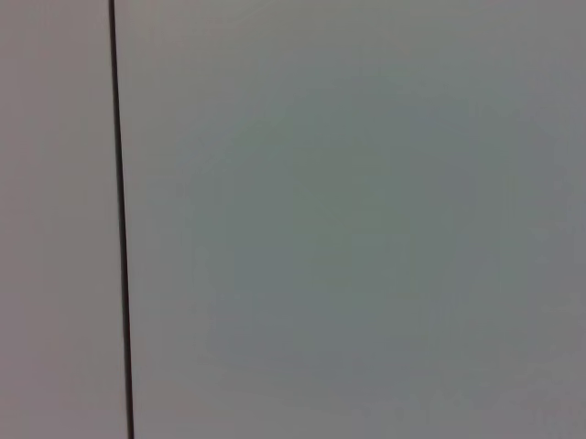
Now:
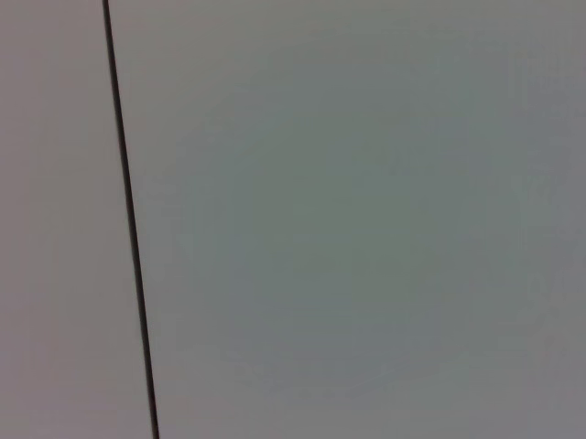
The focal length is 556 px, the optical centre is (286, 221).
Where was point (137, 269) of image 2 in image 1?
[124, 343]
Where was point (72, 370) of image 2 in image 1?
out of view
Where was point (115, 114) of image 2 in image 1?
[114, 192]
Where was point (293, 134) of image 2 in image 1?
[283, 218]
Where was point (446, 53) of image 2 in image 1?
[430, 148]
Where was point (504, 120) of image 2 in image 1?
[485, 213]
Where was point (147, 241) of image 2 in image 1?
[136, 316]
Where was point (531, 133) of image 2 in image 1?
[512, 226]
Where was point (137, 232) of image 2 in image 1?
[126, 307]
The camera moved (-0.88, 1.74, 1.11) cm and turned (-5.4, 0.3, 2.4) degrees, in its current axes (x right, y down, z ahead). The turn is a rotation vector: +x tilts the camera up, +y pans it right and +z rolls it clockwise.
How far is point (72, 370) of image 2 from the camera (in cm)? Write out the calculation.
Match in image 1: out of view, so can't triangulate
Depth by eye ≈ 34.3 cm
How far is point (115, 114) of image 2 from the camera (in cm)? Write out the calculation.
Match in image 1: (114, 192)
Lens distortion: small
Corrected for the turn = (114, 192) rotated by (5.4, -0.3, -2.4) degrees = (107, 146)
Shift in y = 146 - 114 = 32 px
Pixels from centre = 146 - 221 = -75 px
Depth = (focal length · move down - pixels from centre · move ahead) / shift = (556 · 1.74 - (-75) · 1.11) / 32 = (967.44 - (-83.25)) / 32 = 1050.69 / 32 = 32.8 cm
